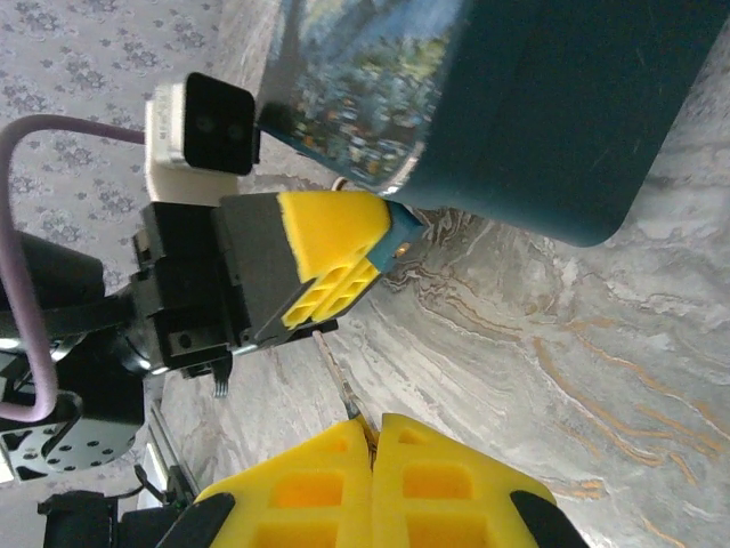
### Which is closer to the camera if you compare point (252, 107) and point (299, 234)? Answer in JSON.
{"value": "point (299, 234)"}

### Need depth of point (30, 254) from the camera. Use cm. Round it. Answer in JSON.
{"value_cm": 20}

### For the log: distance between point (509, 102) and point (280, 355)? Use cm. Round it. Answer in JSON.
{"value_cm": 29}

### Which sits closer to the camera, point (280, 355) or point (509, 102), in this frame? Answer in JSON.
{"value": "point (509, 102)"}

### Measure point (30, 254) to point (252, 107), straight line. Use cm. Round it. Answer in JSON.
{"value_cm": 12}

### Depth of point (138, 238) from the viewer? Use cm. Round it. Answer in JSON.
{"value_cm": 18}

